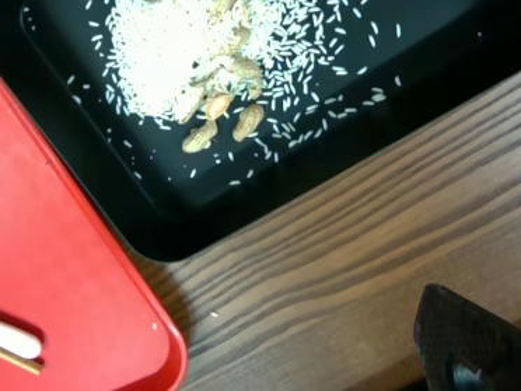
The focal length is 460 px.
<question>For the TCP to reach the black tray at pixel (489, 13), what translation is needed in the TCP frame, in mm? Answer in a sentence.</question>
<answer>The end effector reaches the black tray with its fingertips after moving 159 millimeters right, 31 millimeters up and 182 millimeters forward.</answer>
